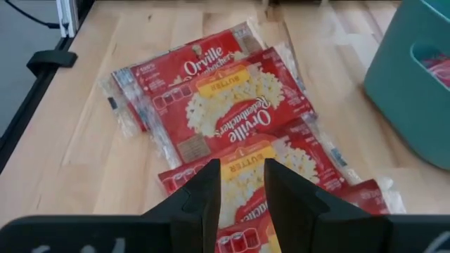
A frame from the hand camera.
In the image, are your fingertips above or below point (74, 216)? above
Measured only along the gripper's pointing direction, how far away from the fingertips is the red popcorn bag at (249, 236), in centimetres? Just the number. 3.6
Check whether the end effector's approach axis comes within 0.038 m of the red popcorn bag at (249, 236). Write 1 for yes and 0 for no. 0
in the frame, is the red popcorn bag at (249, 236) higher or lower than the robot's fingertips lower
